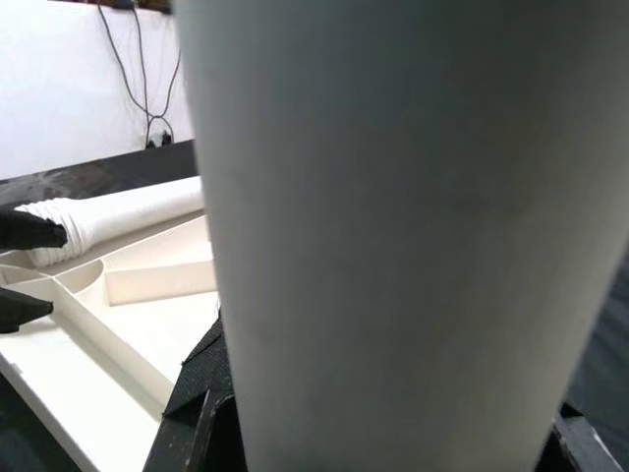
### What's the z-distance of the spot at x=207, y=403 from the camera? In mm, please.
67

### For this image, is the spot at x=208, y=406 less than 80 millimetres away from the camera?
Yep.

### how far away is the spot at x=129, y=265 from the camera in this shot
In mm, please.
325

